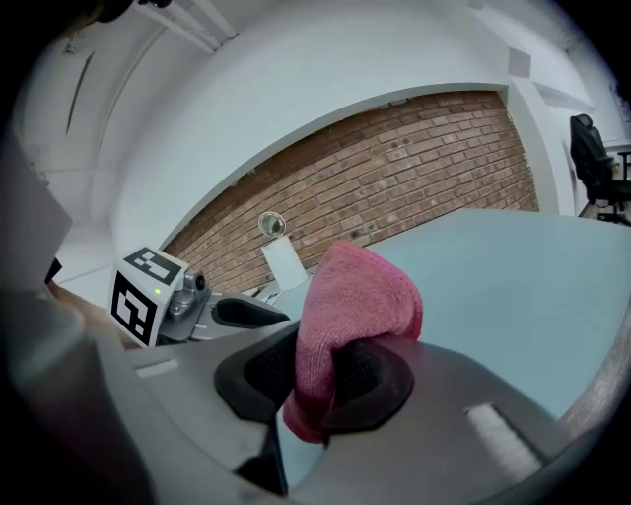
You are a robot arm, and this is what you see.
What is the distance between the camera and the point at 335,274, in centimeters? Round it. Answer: approx. 10 cm
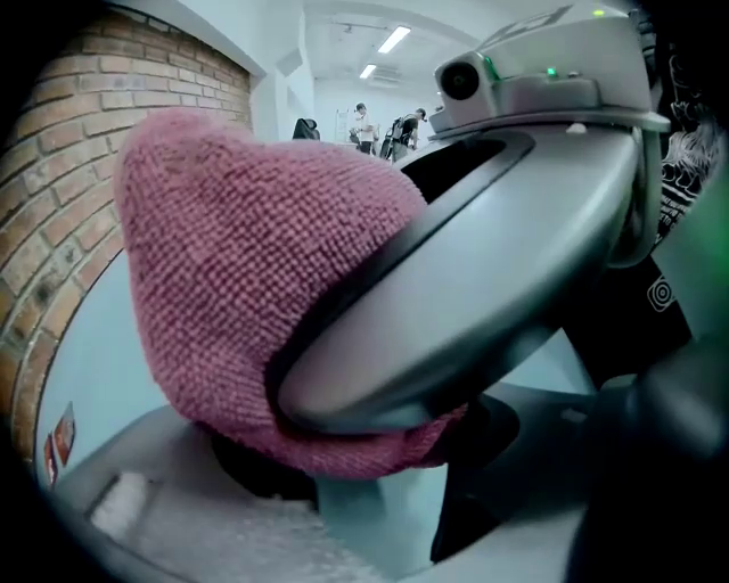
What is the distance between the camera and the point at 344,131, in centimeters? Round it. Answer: approx. 339 cm
